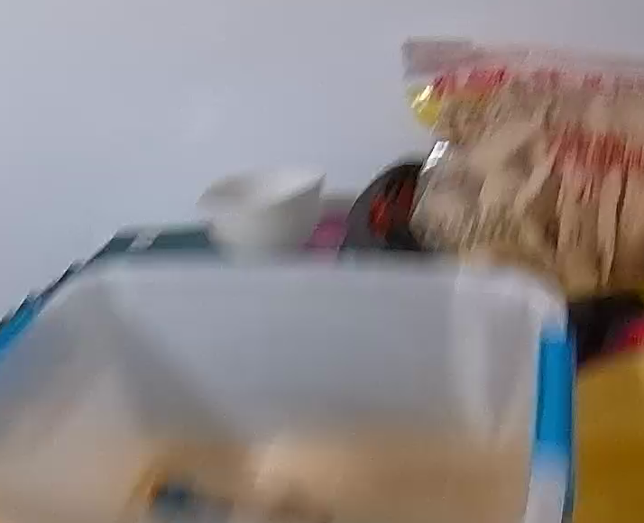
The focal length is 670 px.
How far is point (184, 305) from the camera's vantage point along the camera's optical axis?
0.38 meters

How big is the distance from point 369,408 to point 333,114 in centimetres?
33.0

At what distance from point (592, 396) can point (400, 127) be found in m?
0.33

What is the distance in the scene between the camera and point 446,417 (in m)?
0.36

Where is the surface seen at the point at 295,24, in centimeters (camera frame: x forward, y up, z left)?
(59.2, 21.9, 2.1)

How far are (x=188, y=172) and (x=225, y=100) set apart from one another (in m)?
0.09

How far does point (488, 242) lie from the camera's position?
429mm

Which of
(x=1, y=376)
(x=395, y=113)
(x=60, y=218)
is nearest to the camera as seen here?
(x=1, y=376)

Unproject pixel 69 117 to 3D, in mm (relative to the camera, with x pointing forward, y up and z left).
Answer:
(675, 163, 262)

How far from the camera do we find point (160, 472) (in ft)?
1.38

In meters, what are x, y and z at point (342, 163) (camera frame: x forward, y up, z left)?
(0.638, 0.094, -0.020)

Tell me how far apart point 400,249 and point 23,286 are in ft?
1.71

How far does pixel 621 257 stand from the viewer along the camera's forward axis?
0.41 meters

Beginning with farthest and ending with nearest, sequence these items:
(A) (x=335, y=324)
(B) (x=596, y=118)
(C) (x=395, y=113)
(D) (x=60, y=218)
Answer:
(D) (x=60, y=218) → (C) (x=395, y=113) → (B) (x=596, y=118) → (A) (x=335, y=324)

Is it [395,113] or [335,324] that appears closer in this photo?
[335,324]

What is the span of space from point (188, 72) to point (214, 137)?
0.230ft

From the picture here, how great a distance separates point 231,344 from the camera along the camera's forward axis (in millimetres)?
386

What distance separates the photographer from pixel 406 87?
0.59 m

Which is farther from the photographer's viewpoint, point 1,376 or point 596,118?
point 596,118

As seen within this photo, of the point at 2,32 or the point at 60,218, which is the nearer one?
the point at 2,32

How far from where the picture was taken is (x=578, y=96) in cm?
47.5

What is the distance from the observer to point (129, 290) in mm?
387

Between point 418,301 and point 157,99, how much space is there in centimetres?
41.8
